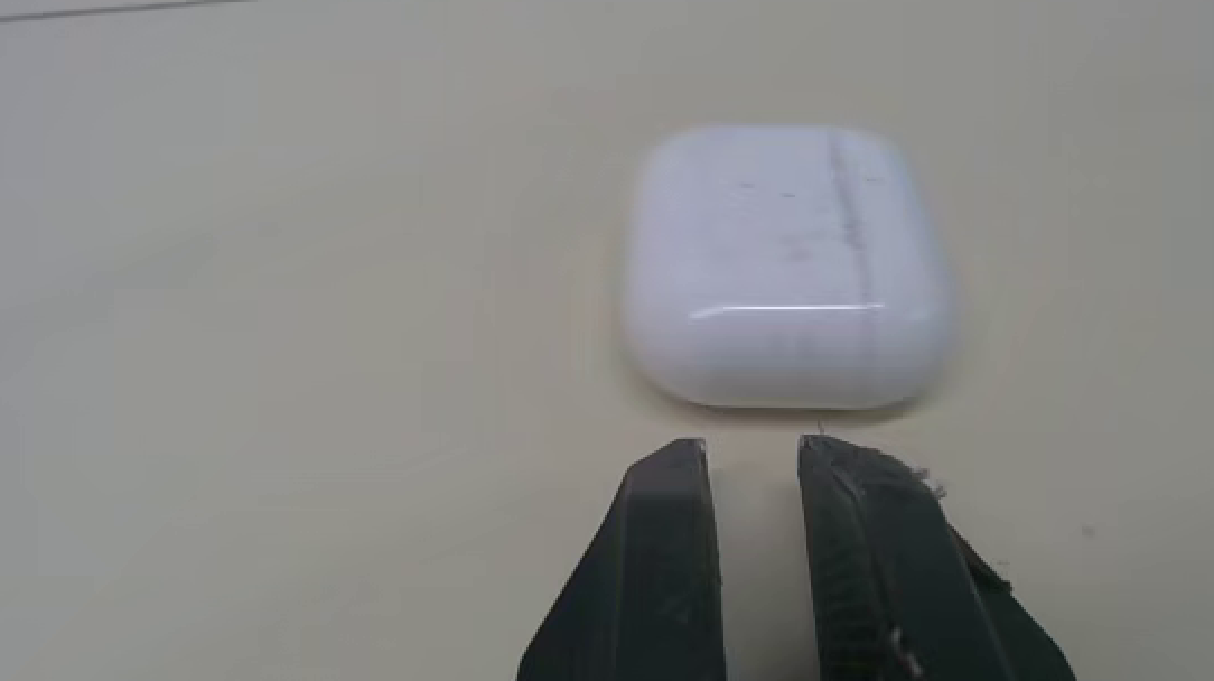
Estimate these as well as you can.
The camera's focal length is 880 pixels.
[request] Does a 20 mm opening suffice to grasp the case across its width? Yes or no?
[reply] No.
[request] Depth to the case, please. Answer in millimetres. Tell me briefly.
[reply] From the lens, the case is about 108 mm away.
